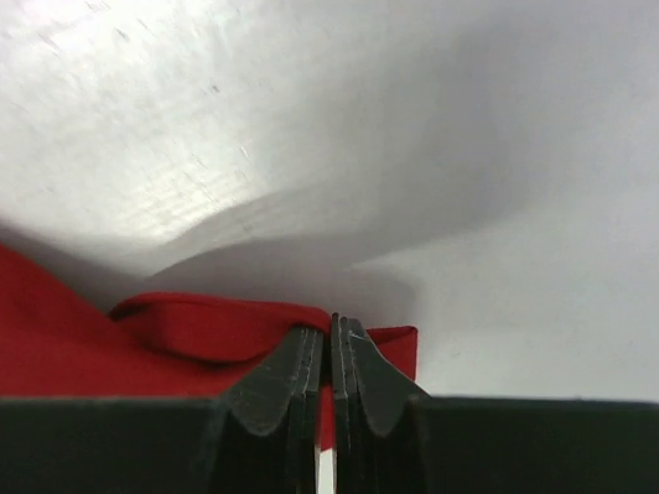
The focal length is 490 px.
> how far away is the spot at [45, 389] from the camera in this shot
(in cm)
Roughly 16.4 centimetres.
> Straight-line distance, the spot at [472, 144] to the spot at [467, 102] in cm?
Around 1.4 centimetres.
> please estimate depth for the spot at [260, 238]
(in cm)
16.7 centimetres from the camera.
> What depth would a depth sensor at the camera report for the spot at [258, 260] in cm?
It's about 17.1 centimetres away.
